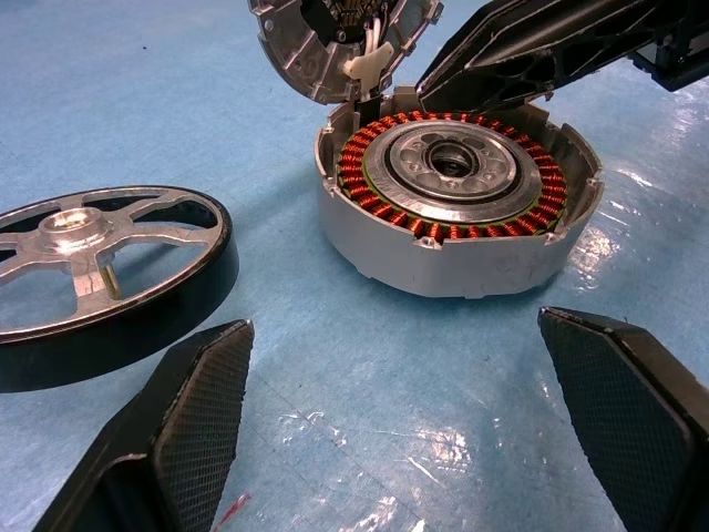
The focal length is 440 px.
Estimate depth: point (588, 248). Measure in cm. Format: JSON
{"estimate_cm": 16.0}
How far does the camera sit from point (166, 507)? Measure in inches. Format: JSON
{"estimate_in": 2.4}
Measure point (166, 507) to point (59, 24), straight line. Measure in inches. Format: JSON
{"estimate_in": 12.2}
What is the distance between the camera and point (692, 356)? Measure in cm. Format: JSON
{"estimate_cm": 13.3}
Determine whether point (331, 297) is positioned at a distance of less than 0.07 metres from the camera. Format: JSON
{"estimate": false}
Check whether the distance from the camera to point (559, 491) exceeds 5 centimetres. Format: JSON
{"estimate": true}
